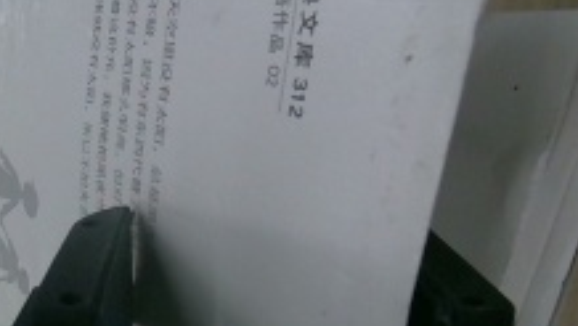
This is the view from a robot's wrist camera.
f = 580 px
Give the 3D distance separating the point at (x=290, y=160) and the point at (x=200, y=239).

0.9in

The point at (x=67, y=107) closer than 3in to the lens? Answer yes or no.

no

Q: distance between the point at (x=401, y=109) and the point at (x=14, y=213)?

4.9in

Farther one, the point at (x=290, y=160) or the point at (x=544, y=1)?

the point at (x=544, y=1)

Which one's further back, the point at (x=200, y=239) or the point at (x=104, y=94)?

the point at (x=104, y=94)

Estimate the true distance between the point at (x=544, y=1) and the point at (x=67, y=107).

7.0in

Which one's further back, the point at (x=14, y=213) or the point at (x=401, y=109)?

the point at (x=14, y=213)

